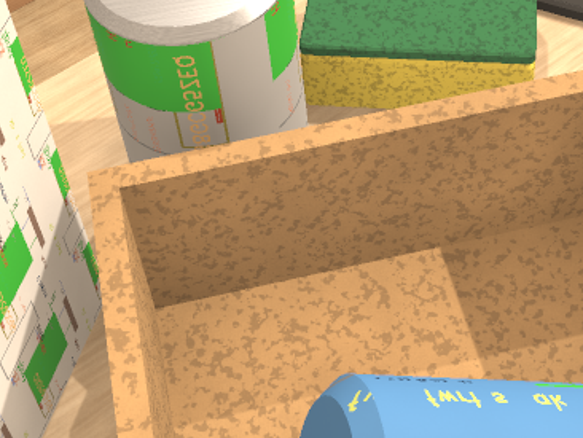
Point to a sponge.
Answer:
(416, 26)

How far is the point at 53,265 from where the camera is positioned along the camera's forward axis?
0.42 metres

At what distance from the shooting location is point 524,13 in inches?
19.59

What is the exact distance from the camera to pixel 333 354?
445 mm

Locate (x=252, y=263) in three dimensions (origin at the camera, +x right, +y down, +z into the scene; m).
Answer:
(-0.014, 0.016, 0.455)

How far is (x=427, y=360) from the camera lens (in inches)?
17.33

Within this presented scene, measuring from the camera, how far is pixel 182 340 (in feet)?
1.49

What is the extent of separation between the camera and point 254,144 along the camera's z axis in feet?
1.36

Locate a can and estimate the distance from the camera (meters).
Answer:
(196, 29), 0.403 meters

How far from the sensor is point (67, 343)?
1.457 ft

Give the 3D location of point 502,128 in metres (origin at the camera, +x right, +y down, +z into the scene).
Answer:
(0.074, -0.032, 0.423)

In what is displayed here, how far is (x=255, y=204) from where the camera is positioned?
16.88 inches
